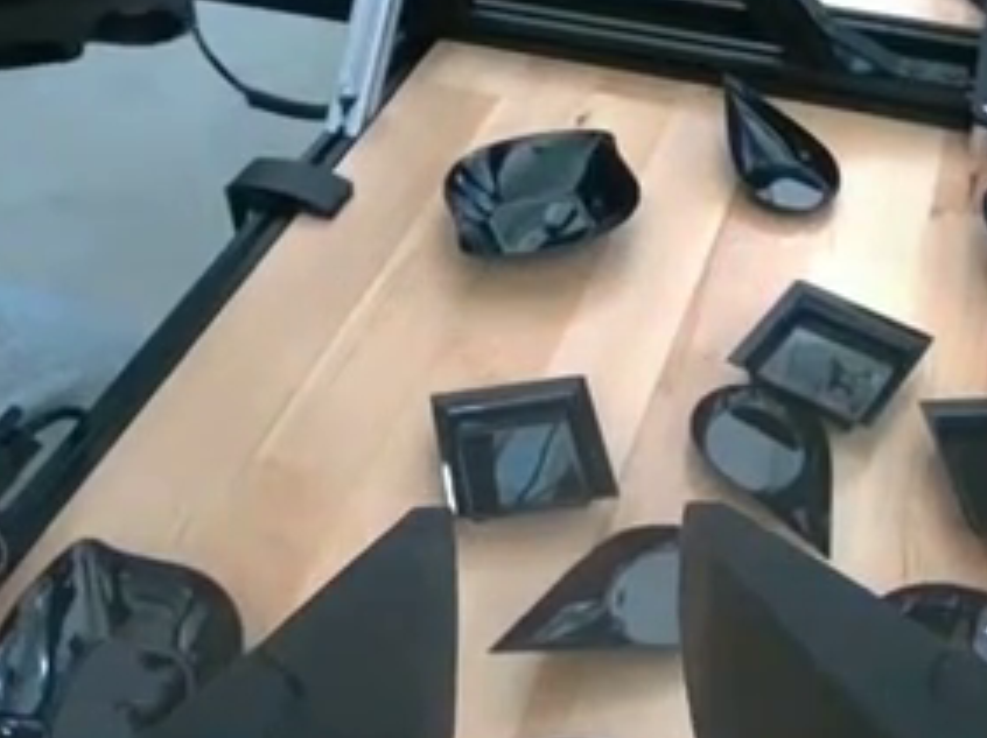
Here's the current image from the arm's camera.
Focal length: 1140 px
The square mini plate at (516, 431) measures 6.0 cm across.
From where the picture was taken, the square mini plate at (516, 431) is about 44.1 cm away.
